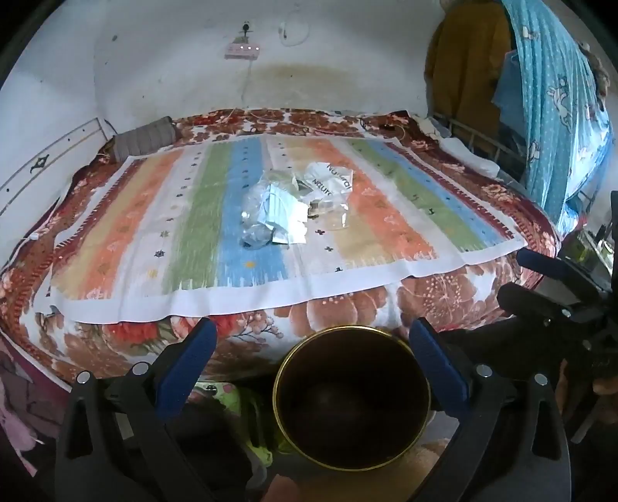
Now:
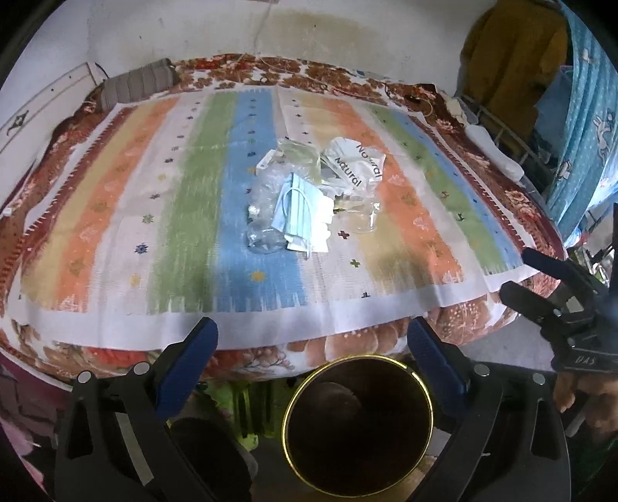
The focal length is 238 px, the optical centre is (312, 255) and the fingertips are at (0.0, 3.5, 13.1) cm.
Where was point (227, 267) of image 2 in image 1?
[226, 260]
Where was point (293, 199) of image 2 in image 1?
[271, 200]
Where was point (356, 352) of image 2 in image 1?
[338, 321]
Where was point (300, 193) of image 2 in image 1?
[276, 196]
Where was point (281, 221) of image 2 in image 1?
[264, 217]
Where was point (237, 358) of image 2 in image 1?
[232, 325]
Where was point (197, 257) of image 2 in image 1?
[203, 255]
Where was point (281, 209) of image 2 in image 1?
[263, 209]
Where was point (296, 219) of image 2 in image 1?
[274, 212]
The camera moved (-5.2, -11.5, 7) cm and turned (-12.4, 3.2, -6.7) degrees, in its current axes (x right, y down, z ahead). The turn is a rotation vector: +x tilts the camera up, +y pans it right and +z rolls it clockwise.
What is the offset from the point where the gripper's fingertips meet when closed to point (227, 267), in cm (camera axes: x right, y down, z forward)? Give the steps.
Match in image 1: (226, 260)
Lens distortion: small
Corrected for the turn = (226, 260) rotated by (12.4, -3.2, 6.7) degrees = (211, 196)
Parallax in y = 196 − 267 = -71 px
Pixels from centre = 196 − 255 = -59 px
Depth = (focal length × move down − pixels from centre × move ahead) / parallax = (238 × (-11.5) − (-59) × 7) / (-71) = (-2737 − (-413)) / (-71) = -2324 / (-71) = 32.7 cm
Right of the camera ≈ -12.3 cm
Down from the camera ≈ 1.8 cm
From the fingertips = (right, down, depth) − fingertips = (-12.3, 1.8, 32.7) − (0.0, 3.5, 13.1) = (-12.3, -1.7, 19.6) cm
Is that point where the fingertips would close? no
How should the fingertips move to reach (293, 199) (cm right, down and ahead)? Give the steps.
Match in image 1: (271, 200)
Lens distortion: small
Corrected for the turn = (271, 200) rotated by (12.4, -3.2, 6.7) degrees = (264, 135)
Parallax in y = 135 − 199 = -64 px
Pixels from centre = 135 − 255 = -120 px
Depth = (focal length × move down − pixels from centre × move ahead) / parallax = (238 × (-11.5) − (-120) × 7) / (-64) = (-2737 − (-840)) / (-64) = -1897 / (-64) = 29.6 cm
Right of the camera ≈ -2.5 cm
Down from the camera ≈ -7.1 cm
From the fingertips = (right, down, depth) − fingertips = (-2.5, -7.1, 29.6) − (0.0, 3.5, 13.1) = (-2.5, -10.6, 16.5) cm
Is that point where the fingertips would close? no
